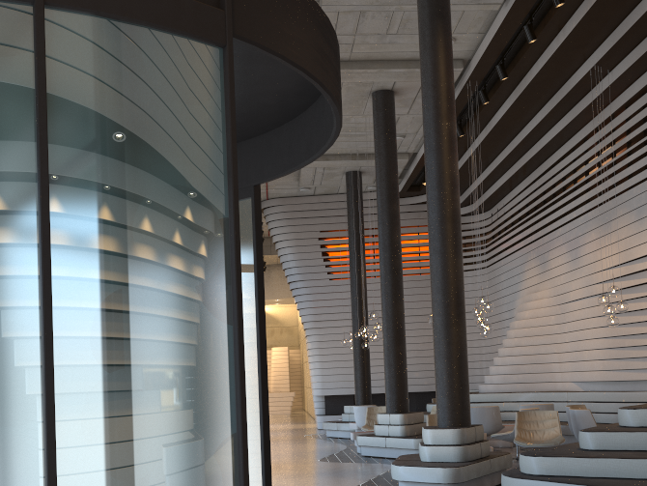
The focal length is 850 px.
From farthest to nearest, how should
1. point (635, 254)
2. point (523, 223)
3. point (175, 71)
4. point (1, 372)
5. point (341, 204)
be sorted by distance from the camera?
1. point (341, 204)
2. point (523, 223)
3. point (635, 254)
4. point (175, 71)
5. point (1, 372)

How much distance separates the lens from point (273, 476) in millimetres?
11387

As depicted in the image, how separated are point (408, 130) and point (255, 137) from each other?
485 inches

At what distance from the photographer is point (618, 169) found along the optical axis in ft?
43.3

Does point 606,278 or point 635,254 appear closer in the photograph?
point 635,254

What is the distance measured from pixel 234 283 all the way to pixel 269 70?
1.59m

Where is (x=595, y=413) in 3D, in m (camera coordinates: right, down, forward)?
(4.59, 2.86, 14.07)

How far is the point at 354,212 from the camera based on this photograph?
63.8ft

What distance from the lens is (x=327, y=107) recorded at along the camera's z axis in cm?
427

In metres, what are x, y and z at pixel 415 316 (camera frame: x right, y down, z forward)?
(2.39, 1.90, 21.96)

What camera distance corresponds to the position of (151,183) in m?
2.64

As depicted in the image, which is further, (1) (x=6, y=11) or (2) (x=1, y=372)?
(1) (x=6, y=11)

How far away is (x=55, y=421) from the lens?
2.37 metres

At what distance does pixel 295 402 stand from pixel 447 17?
32276mm

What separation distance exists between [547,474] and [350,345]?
13.6 m

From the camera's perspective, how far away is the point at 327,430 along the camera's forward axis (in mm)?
19047

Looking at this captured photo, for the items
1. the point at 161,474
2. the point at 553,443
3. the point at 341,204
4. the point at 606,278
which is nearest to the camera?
the point at 161,474

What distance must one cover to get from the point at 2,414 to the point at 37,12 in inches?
44.8

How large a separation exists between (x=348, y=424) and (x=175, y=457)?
52.6ft

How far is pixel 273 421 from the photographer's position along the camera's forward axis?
28014 millimetres

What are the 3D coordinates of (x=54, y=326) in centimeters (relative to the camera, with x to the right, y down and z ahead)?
(-76, 24, 241)

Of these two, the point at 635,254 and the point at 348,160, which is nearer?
the point at 635,254

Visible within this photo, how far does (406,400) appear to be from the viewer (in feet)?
44.4
